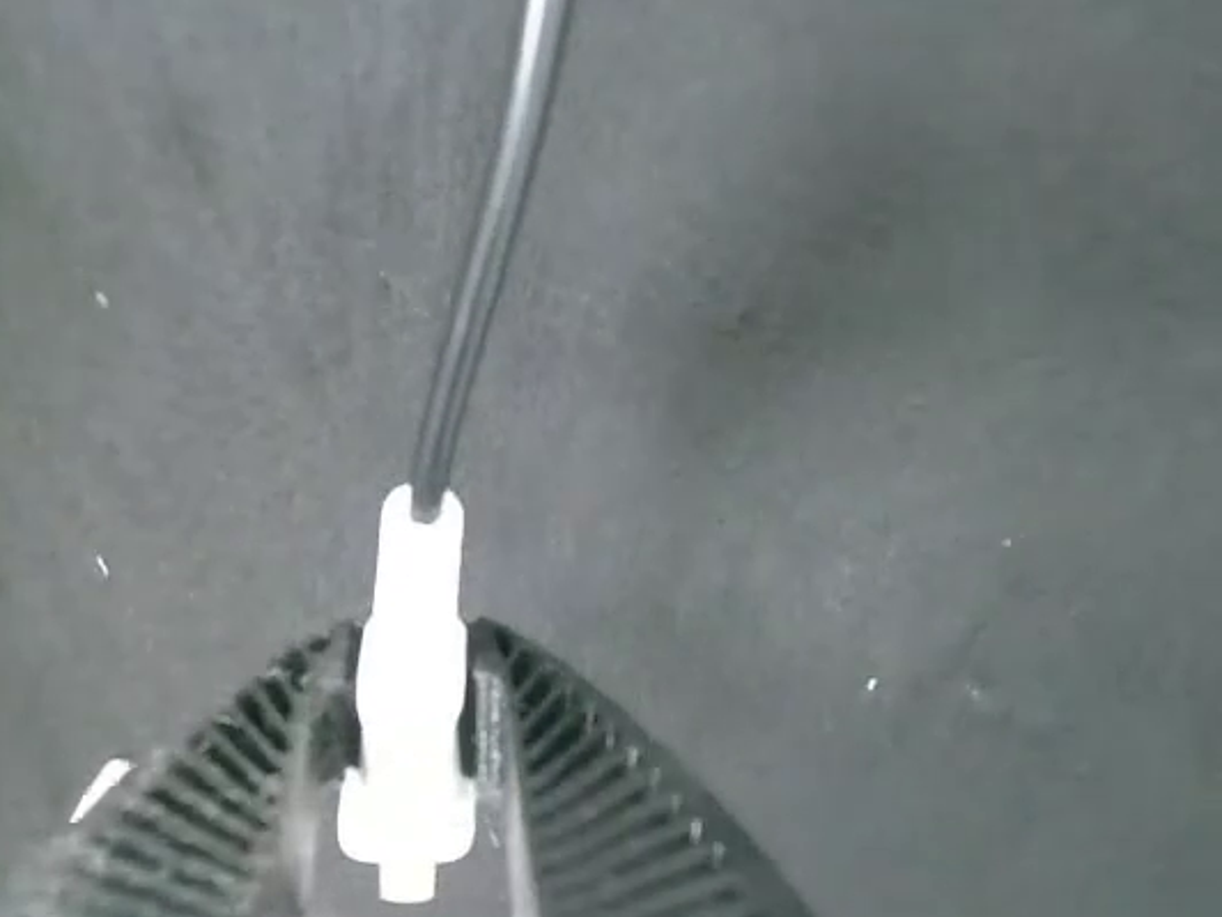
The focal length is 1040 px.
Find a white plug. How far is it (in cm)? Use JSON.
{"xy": [407, 810], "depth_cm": 12.6}
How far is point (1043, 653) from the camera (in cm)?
19.4
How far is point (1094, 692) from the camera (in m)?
0.197
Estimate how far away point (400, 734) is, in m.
0.121
